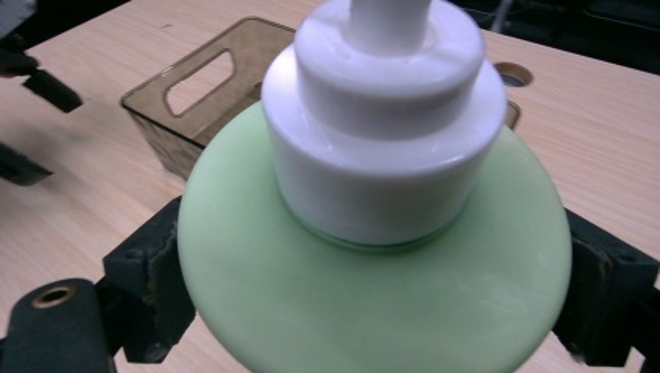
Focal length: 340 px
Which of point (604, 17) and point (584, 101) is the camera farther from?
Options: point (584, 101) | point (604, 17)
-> point (604, 17)
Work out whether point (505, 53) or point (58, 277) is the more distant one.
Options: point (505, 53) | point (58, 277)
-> point (505, 53)
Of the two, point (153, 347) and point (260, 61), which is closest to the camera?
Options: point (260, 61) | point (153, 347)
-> point (153, 347)
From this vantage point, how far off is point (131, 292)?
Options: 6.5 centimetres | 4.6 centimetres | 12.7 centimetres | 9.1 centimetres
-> 6.5 centimetres
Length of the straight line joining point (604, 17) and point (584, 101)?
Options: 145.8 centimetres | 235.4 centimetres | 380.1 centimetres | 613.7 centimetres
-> 145.8 centimetres
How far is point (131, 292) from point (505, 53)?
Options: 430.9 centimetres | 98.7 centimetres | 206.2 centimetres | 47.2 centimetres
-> 47.2 centimetres
